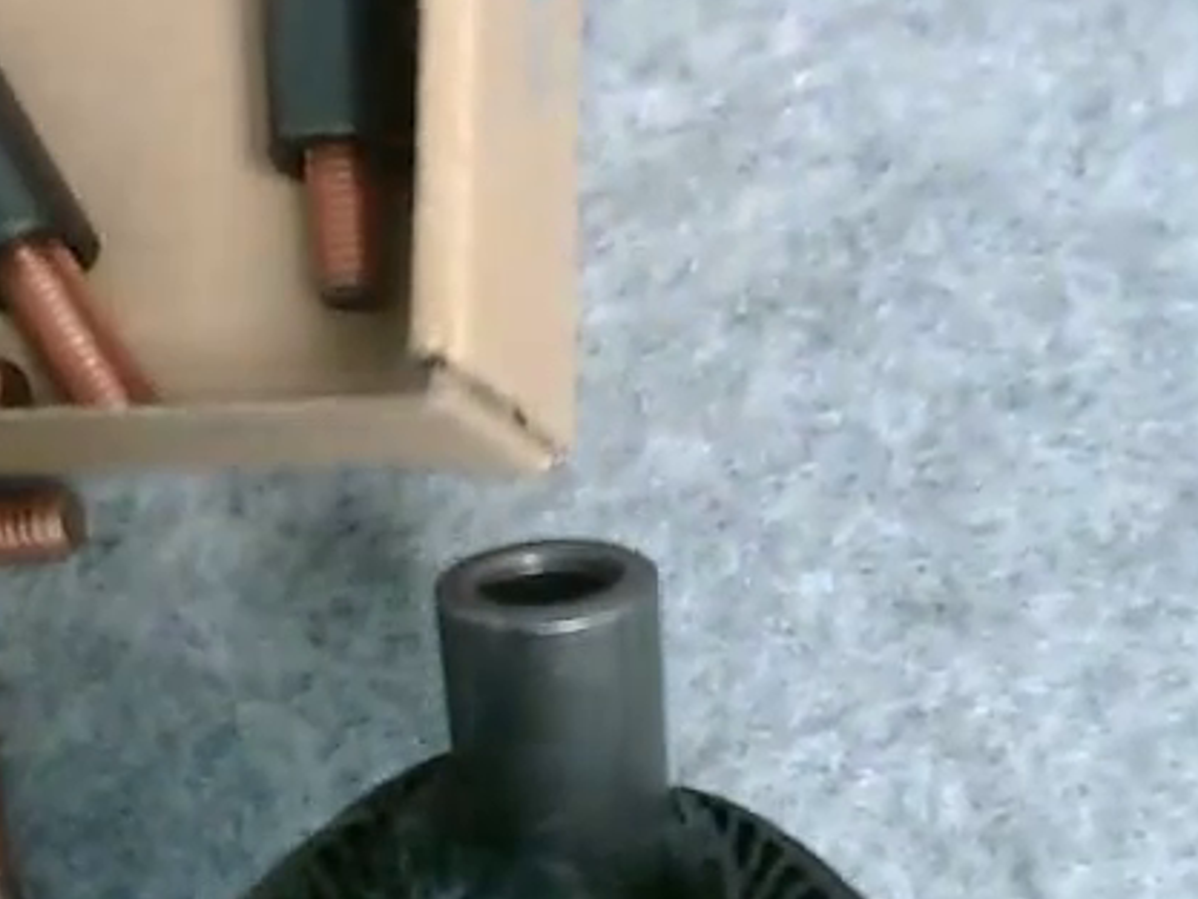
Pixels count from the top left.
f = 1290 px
**Question:** what depth is the copper bolt near <340, 179> at
a: 0.15 meters b: 0.29 meters
**Answer:** a

**Question:** Roughly how long would you say the copper bolt near <340, 179> is?
a: 0.02 meters b: 0.04 meters c: 0.07 meters d: 0.03 meters
**Answer:** a

